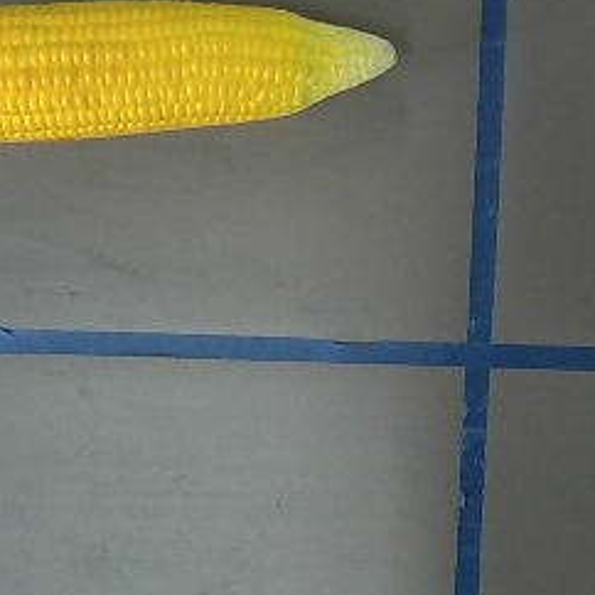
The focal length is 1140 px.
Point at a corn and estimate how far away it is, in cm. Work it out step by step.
Position in the image: (99, 67)
Endpoints: (136, 1), (142, 132)
Size in pixels = √((142 − 136)² + (132 − 1)²) = 131 px
Actual size ≈ 4.6 cm
Depth = focal length × actual size ÷ size in pixels = 1140 × 4.6 ÷ 131 = 40.0 cm
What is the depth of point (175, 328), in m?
0.458
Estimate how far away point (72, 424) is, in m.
0.465
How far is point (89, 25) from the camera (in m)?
0.400
